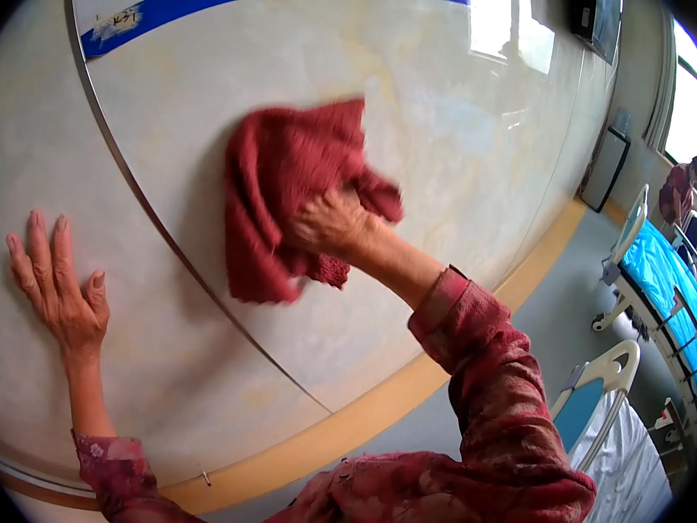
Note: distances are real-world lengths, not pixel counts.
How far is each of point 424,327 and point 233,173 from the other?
0.246 metres

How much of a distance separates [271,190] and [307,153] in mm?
42

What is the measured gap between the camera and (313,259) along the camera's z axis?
328mm

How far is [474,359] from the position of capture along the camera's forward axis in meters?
0.237

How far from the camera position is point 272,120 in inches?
6.86

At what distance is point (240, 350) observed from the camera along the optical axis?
1.193 feet

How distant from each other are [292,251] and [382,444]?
115.3 centimetres

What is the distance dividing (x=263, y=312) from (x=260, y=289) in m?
0.113

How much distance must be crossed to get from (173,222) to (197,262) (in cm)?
5.4

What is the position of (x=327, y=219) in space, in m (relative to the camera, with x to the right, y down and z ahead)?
(-0.020, -0.039, 0.249)

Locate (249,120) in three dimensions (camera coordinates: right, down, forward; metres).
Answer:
(-0.073, -0.105, 0.170)

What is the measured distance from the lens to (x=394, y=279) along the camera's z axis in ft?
0.895

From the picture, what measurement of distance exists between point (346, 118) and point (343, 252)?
128 mm

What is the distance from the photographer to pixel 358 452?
1009mm

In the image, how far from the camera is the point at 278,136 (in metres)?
0.183

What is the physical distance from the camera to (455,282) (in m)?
0.265

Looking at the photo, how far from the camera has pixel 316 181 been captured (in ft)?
0.721

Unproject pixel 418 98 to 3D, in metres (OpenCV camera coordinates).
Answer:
(0.079, -0.183, 0.253)
